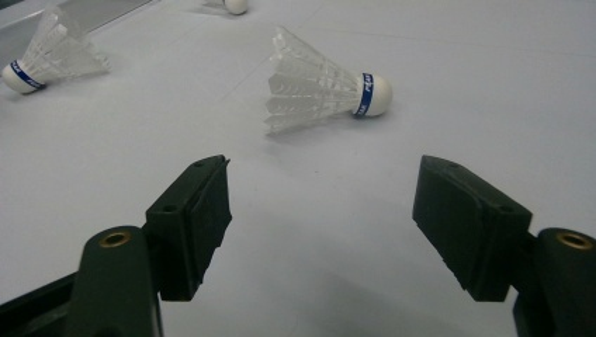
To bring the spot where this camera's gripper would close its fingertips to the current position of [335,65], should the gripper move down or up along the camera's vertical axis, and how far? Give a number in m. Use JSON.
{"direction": "up", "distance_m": 0.068}

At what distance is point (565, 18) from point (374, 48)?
16.9 cm

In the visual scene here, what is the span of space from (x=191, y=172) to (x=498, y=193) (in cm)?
8.0

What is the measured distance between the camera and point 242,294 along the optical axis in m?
0.13

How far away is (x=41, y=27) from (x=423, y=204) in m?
0.34

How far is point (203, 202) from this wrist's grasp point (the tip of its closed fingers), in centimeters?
4.8

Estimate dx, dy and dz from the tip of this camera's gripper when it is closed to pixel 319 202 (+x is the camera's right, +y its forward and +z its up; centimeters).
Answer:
(0.3, 4.7, -1.1)

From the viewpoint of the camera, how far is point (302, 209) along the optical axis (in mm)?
158

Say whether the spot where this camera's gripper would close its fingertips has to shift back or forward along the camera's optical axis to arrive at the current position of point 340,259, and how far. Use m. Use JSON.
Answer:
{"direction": "forward", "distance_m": 0.025}

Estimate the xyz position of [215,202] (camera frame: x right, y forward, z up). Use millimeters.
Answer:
(-23, 87, -10)

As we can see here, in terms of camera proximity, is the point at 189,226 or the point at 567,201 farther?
the point at 567,201

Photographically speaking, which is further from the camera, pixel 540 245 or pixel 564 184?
pixel 564 184

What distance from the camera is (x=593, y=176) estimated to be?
15.3 centimetres

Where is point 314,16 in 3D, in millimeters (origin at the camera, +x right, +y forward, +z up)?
(18, 326, 163)

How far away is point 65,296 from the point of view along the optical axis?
0.06 m

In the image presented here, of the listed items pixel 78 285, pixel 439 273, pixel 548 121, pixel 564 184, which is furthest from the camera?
pixel 548 121

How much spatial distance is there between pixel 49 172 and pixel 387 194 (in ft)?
0.70

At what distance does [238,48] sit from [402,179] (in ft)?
0.69

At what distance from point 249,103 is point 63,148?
0.447 feet

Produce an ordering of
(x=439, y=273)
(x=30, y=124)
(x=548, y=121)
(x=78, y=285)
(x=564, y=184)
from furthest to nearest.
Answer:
(x=30, y=124)
(x=548, y=121)
(x=564, y=184)
(x=439, y=273)
(x=78, y=285)

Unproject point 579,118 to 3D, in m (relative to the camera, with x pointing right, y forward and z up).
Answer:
(0.169, 0.182, 0.030)

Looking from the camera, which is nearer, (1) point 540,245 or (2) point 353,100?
(1) point 540,245

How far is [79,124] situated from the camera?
0.771ft

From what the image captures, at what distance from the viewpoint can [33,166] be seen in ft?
0.68

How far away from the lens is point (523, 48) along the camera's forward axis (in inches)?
9.48

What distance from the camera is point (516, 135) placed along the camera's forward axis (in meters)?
0.18

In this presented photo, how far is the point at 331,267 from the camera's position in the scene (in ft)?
0.44
